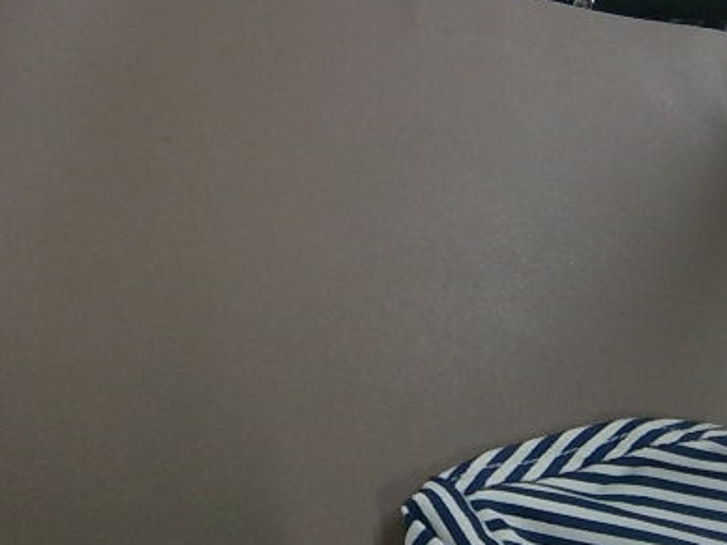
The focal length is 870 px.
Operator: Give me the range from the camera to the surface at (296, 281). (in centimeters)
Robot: Somewhere near 26.8 cm.
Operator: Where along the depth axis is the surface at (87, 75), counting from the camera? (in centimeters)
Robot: 28.7 cm from the camera.
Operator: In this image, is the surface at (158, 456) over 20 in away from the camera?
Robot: No.
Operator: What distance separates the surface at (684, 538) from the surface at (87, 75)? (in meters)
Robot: My estimate is 0.234 m.
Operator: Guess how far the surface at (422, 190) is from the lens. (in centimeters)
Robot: 30.0 cm, roughly.
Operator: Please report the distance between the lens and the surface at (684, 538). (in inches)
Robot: Maybe 10.1 in.
